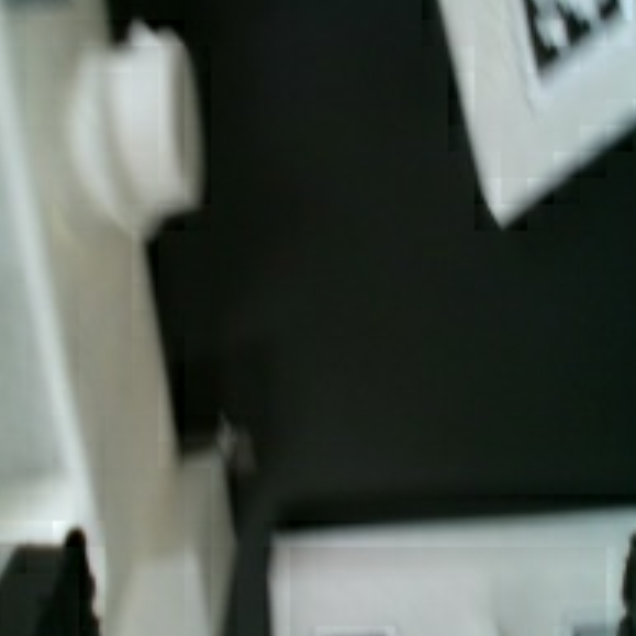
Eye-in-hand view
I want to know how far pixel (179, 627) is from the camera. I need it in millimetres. About 136 millimetres from the camera.
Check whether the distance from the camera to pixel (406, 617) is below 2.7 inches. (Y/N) N
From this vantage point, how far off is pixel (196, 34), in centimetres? About 13 centimetres from the camera.
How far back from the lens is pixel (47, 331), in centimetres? It's about 10 centimetres away.
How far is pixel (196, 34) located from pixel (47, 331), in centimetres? Straight line: 6 centimetres.
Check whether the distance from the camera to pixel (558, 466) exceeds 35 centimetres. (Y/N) N
